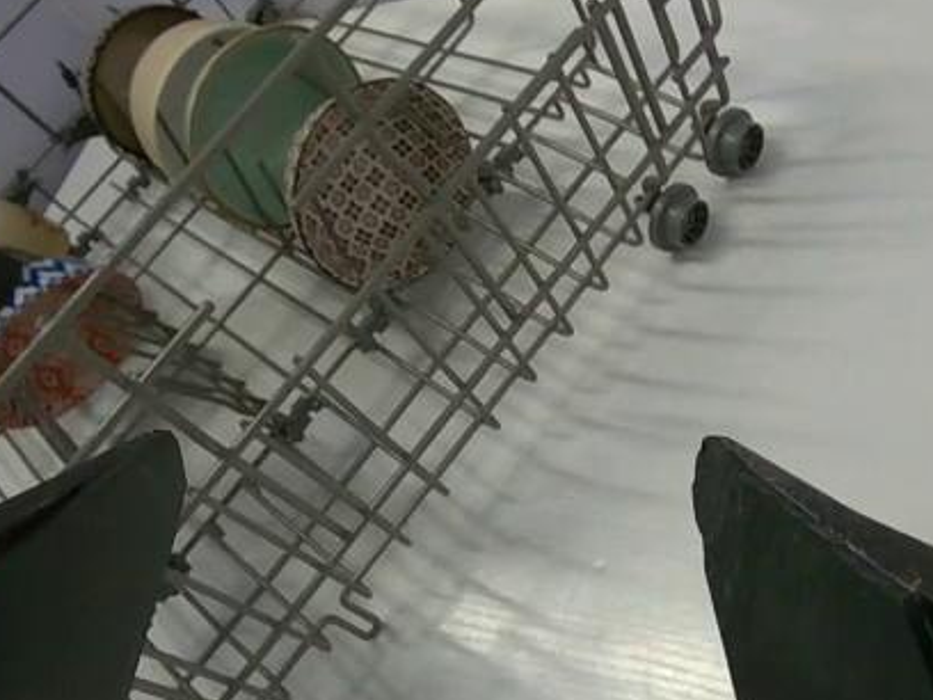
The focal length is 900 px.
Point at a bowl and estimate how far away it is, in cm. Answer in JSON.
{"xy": [168, 69], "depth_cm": 54.1}
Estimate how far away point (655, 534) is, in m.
0.40
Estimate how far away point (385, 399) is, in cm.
49.2
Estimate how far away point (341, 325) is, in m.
0.34
